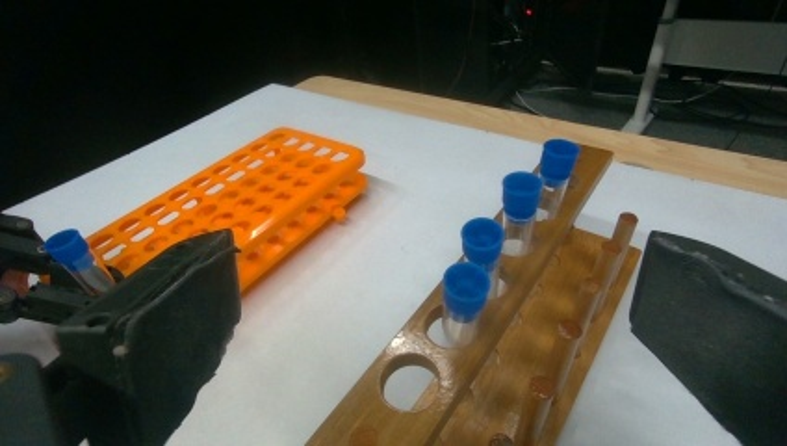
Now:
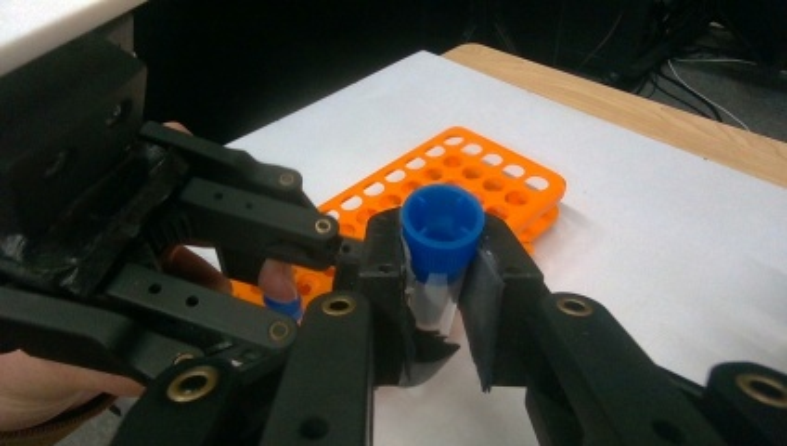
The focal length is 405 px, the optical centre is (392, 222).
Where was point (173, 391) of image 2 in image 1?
on the gripper
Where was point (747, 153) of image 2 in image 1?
[521, 127]
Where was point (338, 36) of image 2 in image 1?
[209, 89]
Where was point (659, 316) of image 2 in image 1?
[443, 242]
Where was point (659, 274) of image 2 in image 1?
[446, 213]
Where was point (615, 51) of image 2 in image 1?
[469, 86]
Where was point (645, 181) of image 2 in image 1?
[441, 153]
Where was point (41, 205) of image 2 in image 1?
out of view
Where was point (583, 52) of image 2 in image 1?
[443, 89]
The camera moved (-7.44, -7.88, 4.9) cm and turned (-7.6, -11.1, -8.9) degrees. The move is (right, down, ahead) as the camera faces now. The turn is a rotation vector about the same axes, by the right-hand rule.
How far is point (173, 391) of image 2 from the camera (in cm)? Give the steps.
Same point in image 1: it moves with the camera, so can't triangulate
Depth by eye ≈ 5.5 cm
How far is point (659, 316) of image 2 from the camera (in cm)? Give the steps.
Same point in image 1: (443, 242)
Lens distortion: small
Corrected for the turn = (443, 242) rotated by (7.6, 11.1, 8.9) degrees = (526, 202)
Shift in x = 526 - 659 = -133 px
Pixels from centre = 526 - 392 = 134 px
Depth = (focal length · move right - pixels from centre · move ahead) / shift = (405 · (-7.44) - 134 · 4.9) / (-133) = (-3013.2 - 656.6) / (-133) = -3669.8 / (-133) = 27.6 cm
